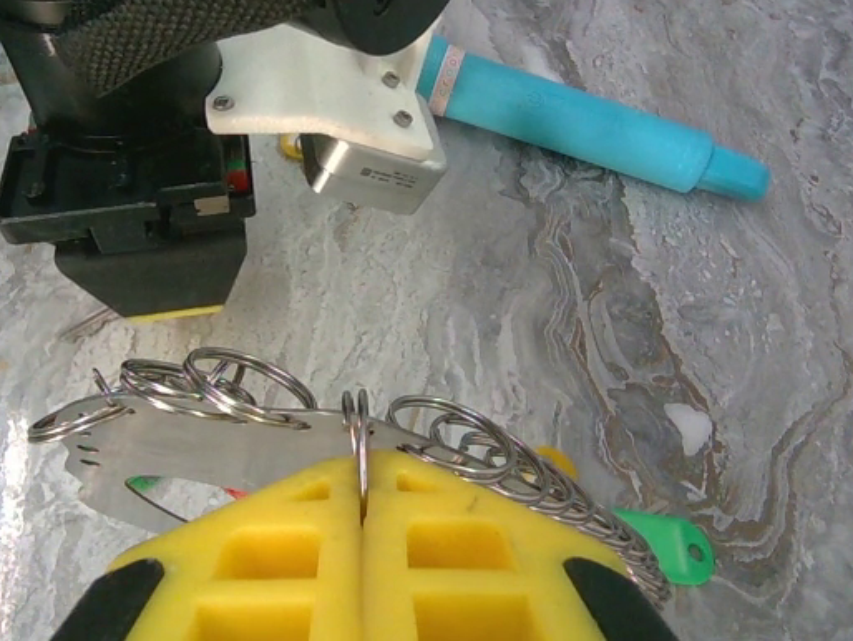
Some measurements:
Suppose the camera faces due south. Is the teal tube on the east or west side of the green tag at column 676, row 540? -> east
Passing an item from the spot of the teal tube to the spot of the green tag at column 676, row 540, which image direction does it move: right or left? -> right
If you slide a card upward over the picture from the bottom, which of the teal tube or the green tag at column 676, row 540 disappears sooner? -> the green tag
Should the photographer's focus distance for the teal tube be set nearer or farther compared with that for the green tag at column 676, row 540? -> farther
